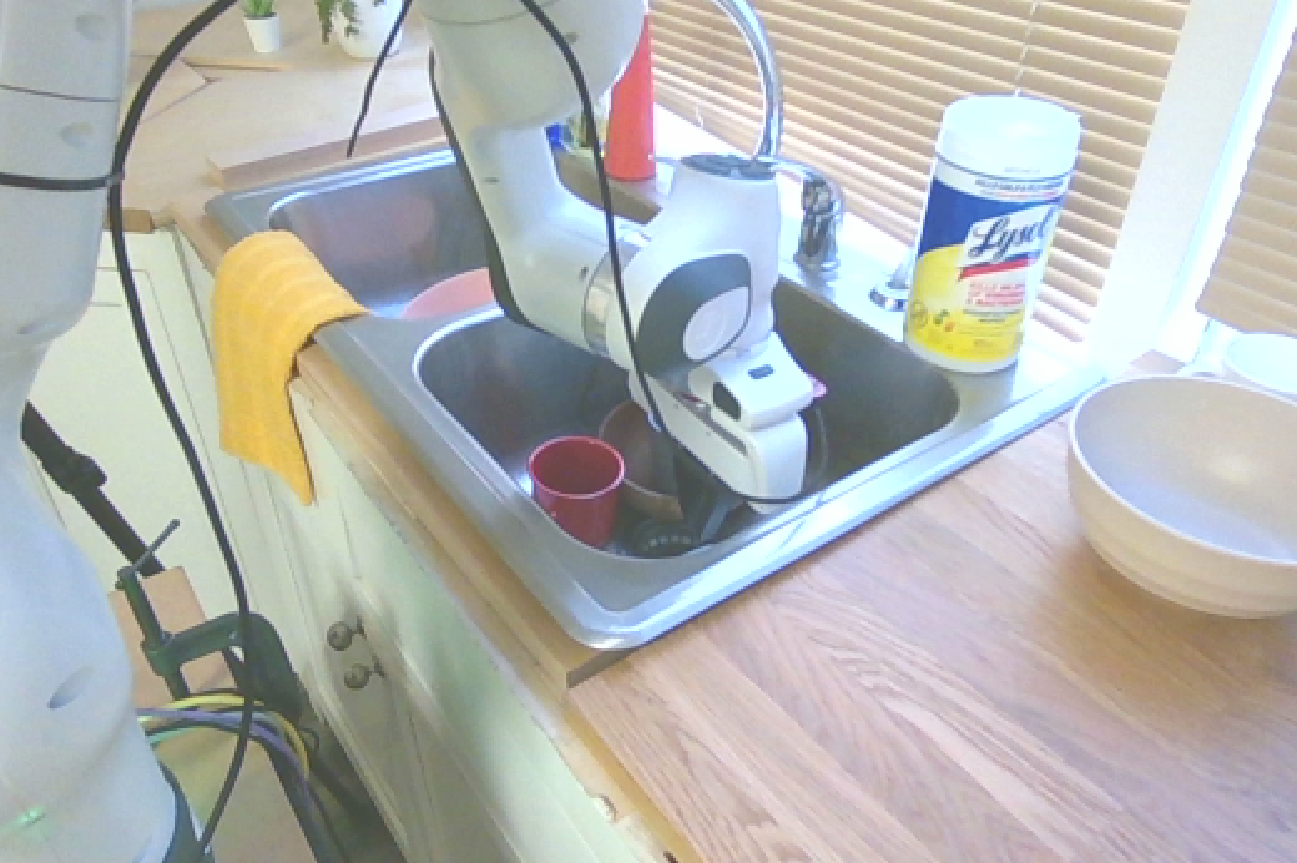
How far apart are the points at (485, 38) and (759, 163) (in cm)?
27.5
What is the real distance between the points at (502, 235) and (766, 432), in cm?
23.8
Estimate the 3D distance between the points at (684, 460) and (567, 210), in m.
0.27
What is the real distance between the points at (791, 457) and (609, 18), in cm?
37.9
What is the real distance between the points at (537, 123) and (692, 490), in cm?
43.1
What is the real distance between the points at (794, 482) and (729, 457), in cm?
5.6
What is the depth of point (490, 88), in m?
0.48
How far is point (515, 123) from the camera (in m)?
0.51
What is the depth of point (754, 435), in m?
0.72
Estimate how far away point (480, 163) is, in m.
0.60
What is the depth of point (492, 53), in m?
0.46
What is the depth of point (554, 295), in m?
0.66
